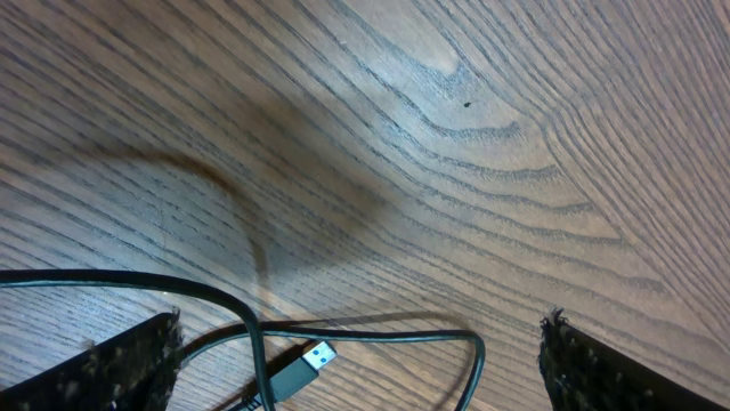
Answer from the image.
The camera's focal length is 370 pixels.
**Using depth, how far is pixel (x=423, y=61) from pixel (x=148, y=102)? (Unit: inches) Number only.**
3.9

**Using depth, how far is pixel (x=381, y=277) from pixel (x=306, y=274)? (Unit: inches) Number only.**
1.3

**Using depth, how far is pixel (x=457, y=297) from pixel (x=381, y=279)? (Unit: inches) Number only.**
1.7

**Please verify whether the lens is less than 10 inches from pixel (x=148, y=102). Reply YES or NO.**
YES

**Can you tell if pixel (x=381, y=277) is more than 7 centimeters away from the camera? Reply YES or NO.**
YES

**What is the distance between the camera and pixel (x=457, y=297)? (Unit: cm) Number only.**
18.2

